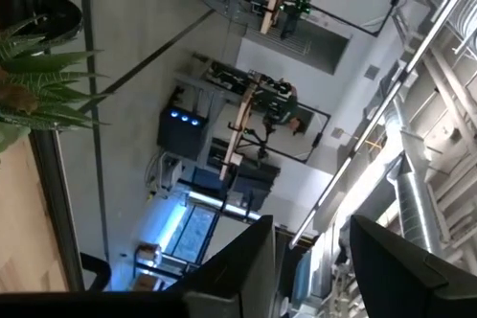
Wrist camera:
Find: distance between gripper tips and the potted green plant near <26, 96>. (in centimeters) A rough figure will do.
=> 25 cm
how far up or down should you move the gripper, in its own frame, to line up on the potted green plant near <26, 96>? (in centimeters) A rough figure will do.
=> up: 3 cm
